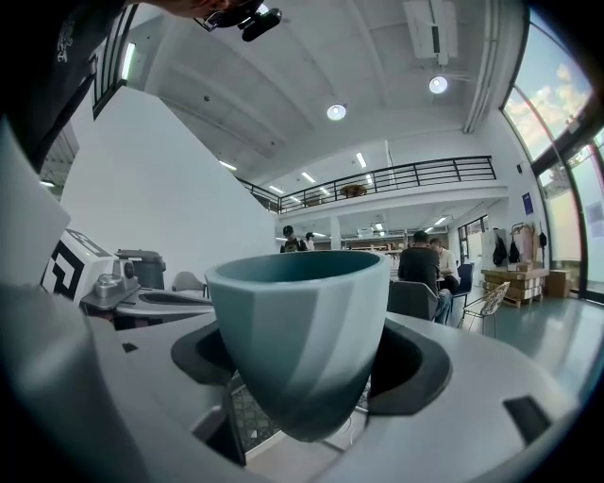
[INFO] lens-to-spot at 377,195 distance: 11.3 ft
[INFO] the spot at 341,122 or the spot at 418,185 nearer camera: the spot at 418,185
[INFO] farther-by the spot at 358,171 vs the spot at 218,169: 12.6 ft
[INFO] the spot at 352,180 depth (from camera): 15.9 ft
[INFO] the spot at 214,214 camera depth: 7.0 ft
